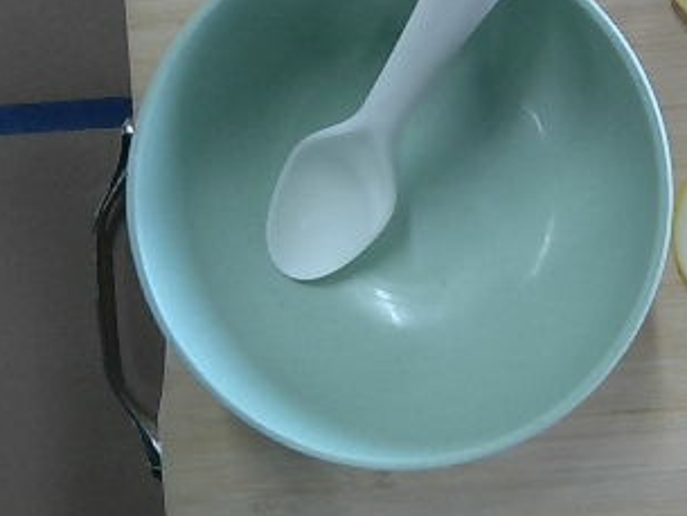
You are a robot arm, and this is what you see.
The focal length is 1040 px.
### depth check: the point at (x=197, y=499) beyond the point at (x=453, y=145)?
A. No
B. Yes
B. Yes

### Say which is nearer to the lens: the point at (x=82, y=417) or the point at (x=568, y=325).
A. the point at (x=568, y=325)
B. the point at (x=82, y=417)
A. the point at (x=568, y=325)

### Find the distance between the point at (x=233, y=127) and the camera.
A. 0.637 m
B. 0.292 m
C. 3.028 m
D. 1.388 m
B. 0.292 m

